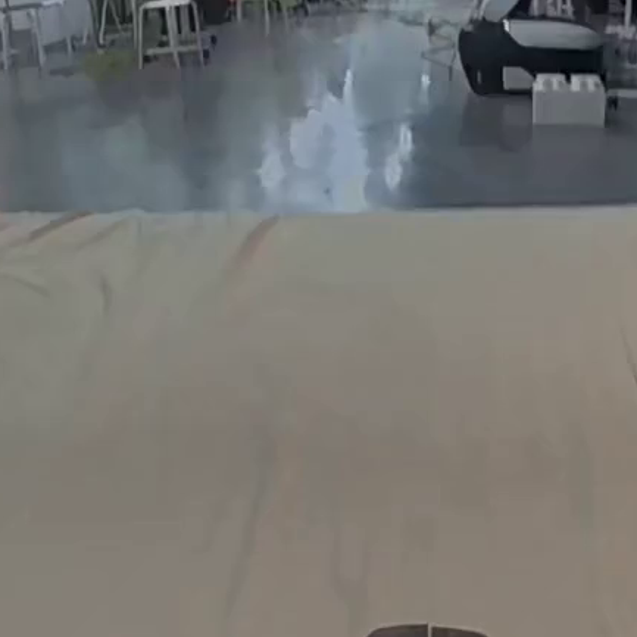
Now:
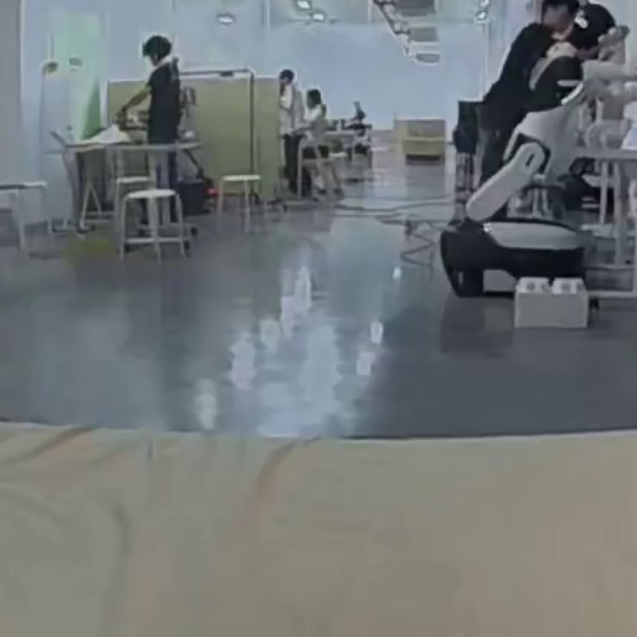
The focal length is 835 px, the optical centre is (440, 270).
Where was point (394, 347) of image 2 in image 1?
[418, 147]
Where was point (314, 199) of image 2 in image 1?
[335, 3]
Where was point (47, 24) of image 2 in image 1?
out of view
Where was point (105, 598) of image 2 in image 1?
[83, 359]
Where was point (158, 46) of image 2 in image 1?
out of view
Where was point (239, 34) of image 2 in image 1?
out of view
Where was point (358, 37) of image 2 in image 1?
out of view
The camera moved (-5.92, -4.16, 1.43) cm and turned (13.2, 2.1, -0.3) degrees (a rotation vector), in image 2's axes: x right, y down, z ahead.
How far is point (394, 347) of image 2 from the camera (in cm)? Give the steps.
Same point in image 1: (418, 147)
Lens distortion: small
With the camera's turn undone = (418, 147) rotated by (-13.2, -2.1, 0.3) degrees = (388, 340)
Parallax in y = 340 − 347 = -7 px, too small to triangulate
Depth by eye ≈ 337.3 cm
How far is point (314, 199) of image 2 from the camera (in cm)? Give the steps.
Same point in image 1: (335, 3)
Lens distortion: too large to triangulate
Depth by eye ≈ 693.5 cm
